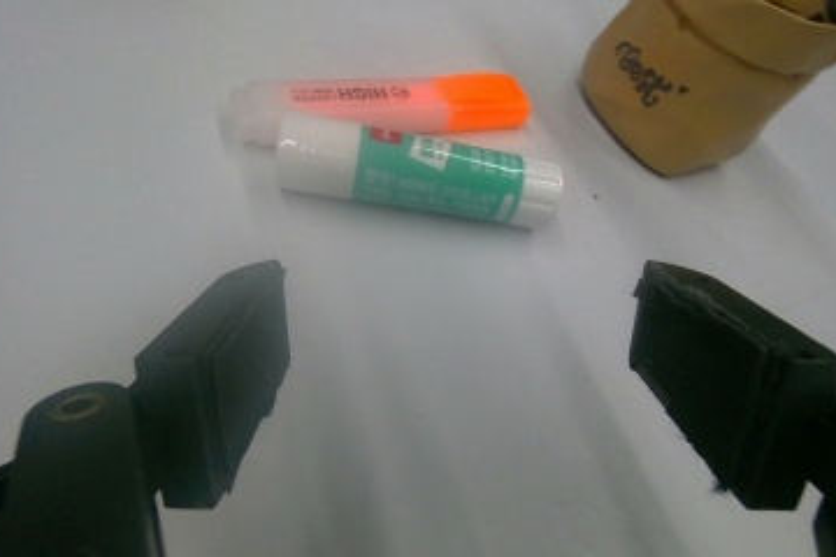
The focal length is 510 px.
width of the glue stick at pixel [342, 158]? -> The glue stick at pixel [342, 158]: about 2.3 centimetres.
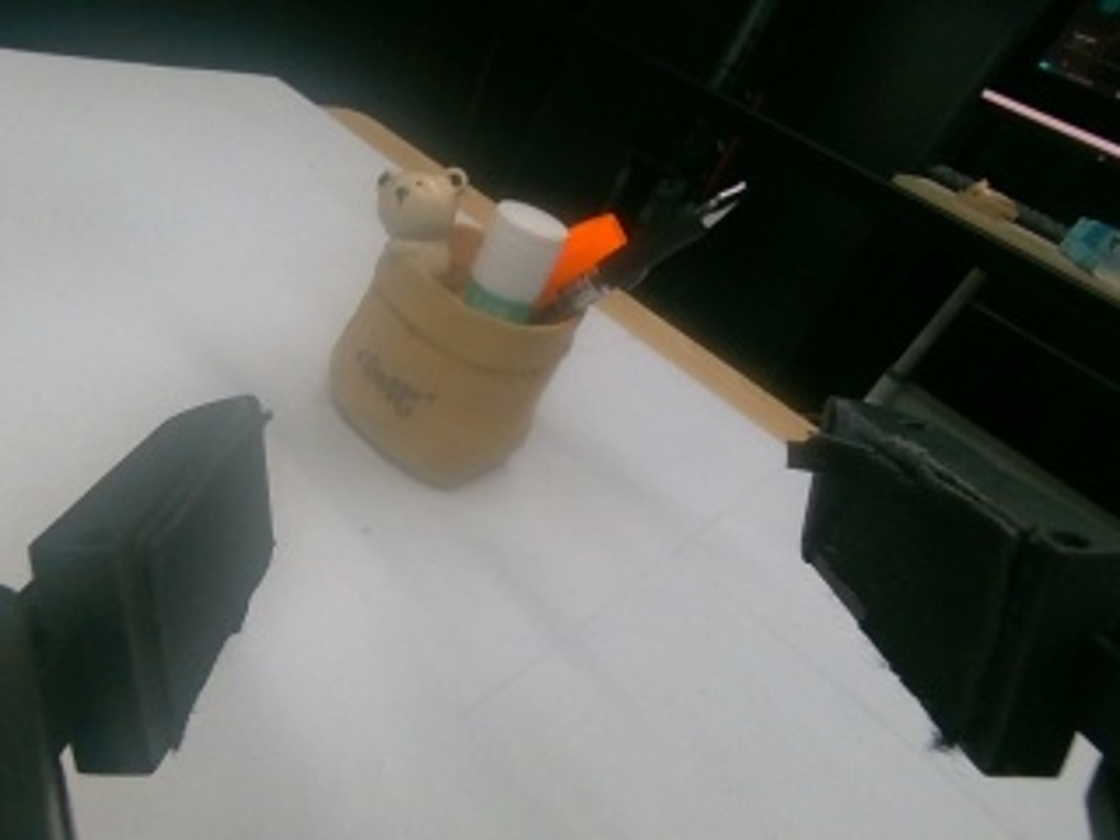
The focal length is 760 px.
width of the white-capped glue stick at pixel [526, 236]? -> The white-capped glue stick at pixel [526, 236]: about 2.4 centimetres.
